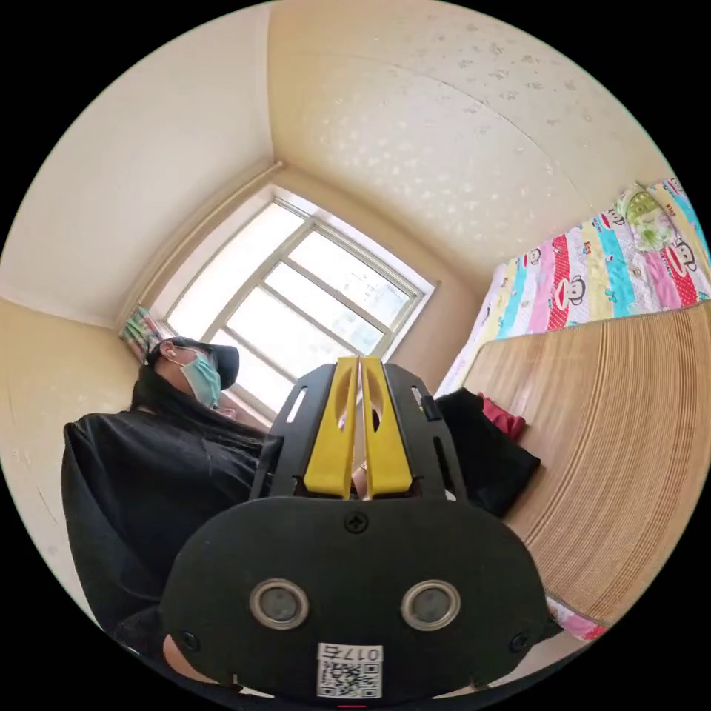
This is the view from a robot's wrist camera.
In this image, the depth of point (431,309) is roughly 6 feet.
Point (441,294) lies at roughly 6 feet from the camera.
